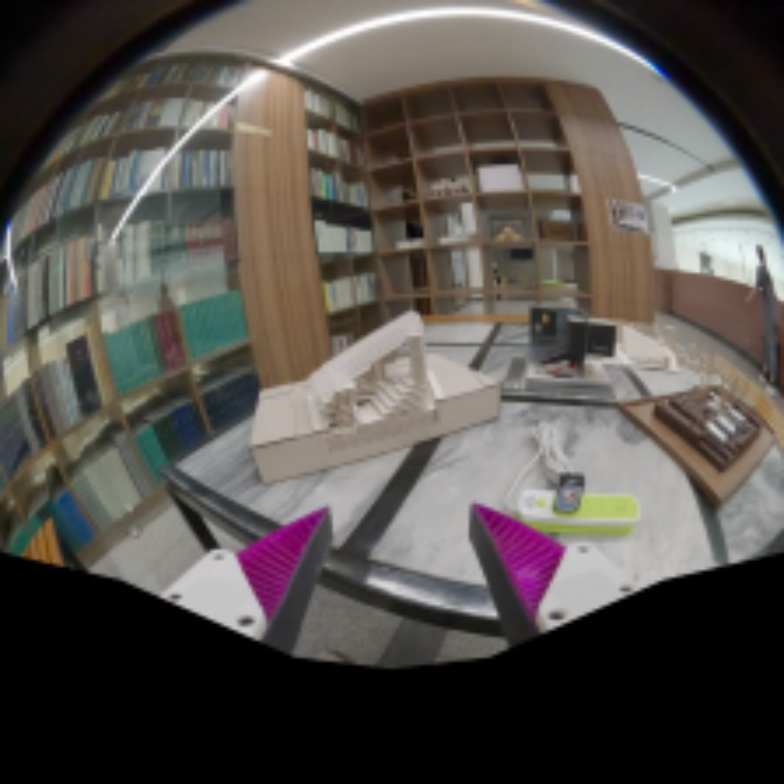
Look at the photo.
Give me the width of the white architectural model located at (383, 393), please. Around 21.7 cm.
